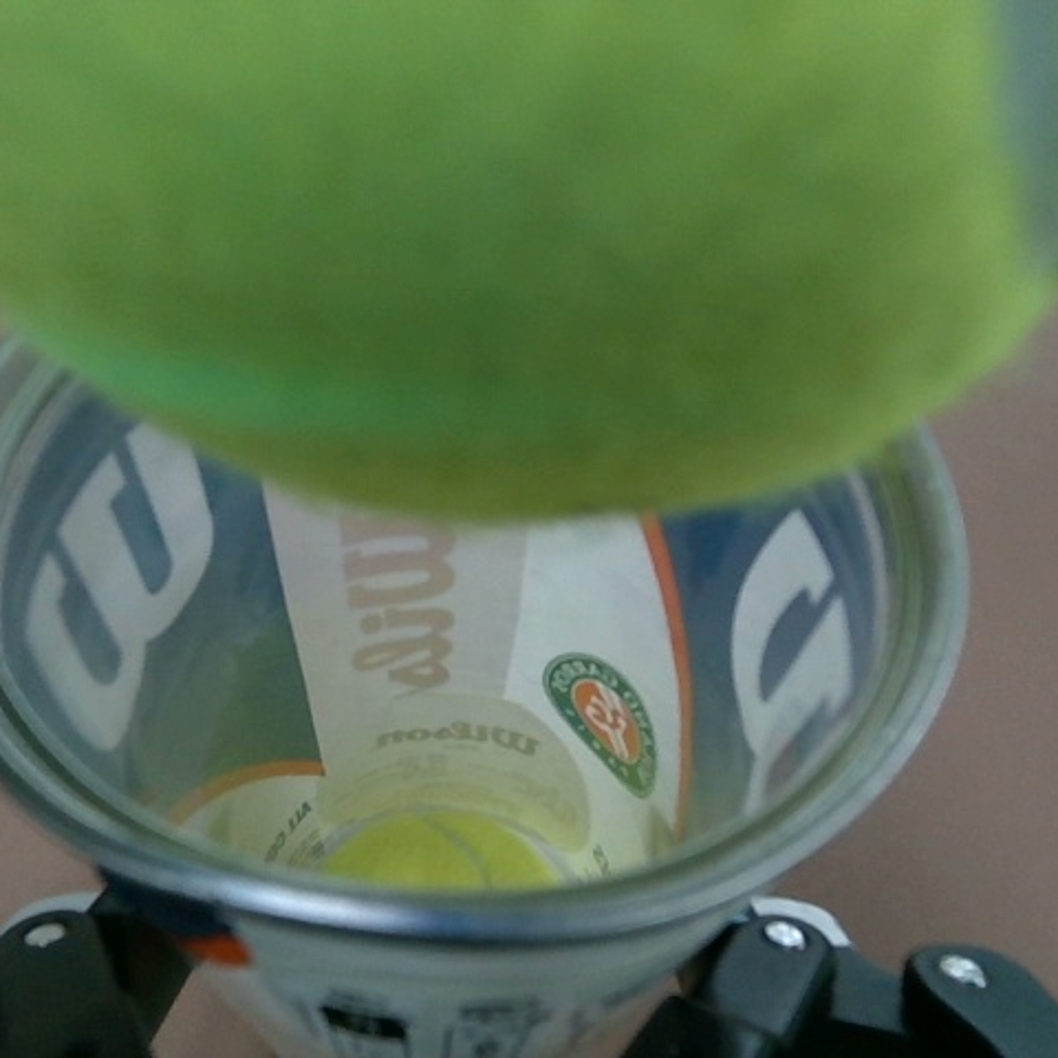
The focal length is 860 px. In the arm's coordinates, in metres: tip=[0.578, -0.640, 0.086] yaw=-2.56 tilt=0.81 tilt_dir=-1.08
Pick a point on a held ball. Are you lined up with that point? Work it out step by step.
Held ball: at (488, 221)
Spot straight below the gripper: (429, 977)
Offset right in the image ≈ 0.000 m
Offset up in the image ≈ 0.019 m
Image right, in the arm's axes = (cos(yaw), sin(yaw)) = (cos(-2.56), sin(-2.56)) = (-0.836, -0.549)
Image up, in the arm's axes = (-sin(yaw), cos(yaw)) = (0.549, -0.836)
Move = offset right × image right + offset up × image up = 0.000 × (-0.836, -0.549) + 0.019 × (0.549, -0.836) = (0.010, -0.016) m
Target = tip + move = (0.578, -0.640) + (0.010, -0.016) = (0.588, -0.656) m
Length of the move = √(0.010² + (-0.016)²) = 0.019 m
Lined up (within 0.02 m)? 0.019 < 0.02, so yes
